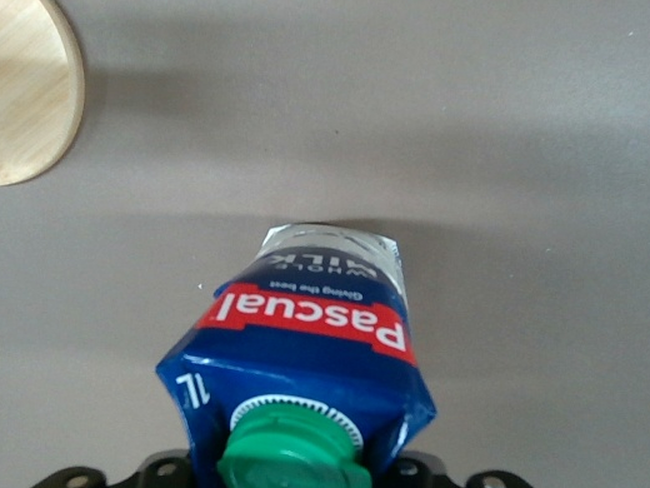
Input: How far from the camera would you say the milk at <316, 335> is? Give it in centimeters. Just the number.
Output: 12.2
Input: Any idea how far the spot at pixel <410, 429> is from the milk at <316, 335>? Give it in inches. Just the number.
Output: 1.3
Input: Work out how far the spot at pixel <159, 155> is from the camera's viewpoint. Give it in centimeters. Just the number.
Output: 28.2
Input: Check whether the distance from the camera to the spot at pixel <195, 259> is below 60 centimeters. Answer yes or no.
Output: Yes.
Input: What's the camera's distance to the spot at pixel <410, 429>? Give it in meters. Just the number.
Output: 0.110
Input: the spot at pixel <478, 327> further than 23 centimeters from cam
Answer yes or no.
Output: Yes.
